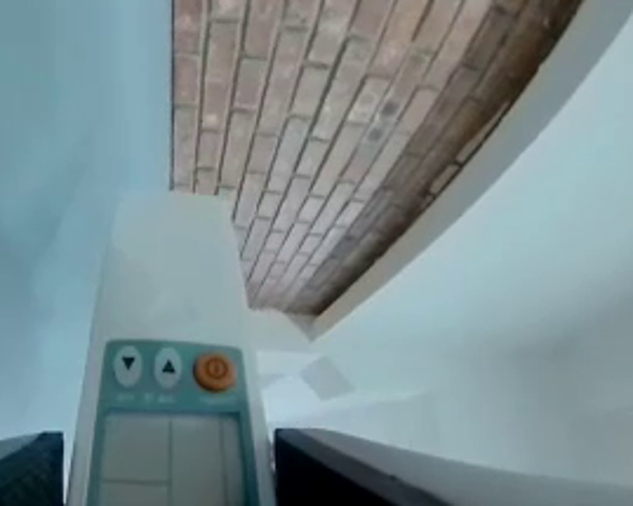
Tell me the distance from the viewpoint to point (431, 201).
101.3cm

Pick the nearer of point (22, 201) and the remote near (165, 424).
the remote near (165, 424)

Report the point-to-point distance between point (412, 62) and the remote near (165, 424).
71.6cm

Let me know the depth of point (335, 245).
115.9cm

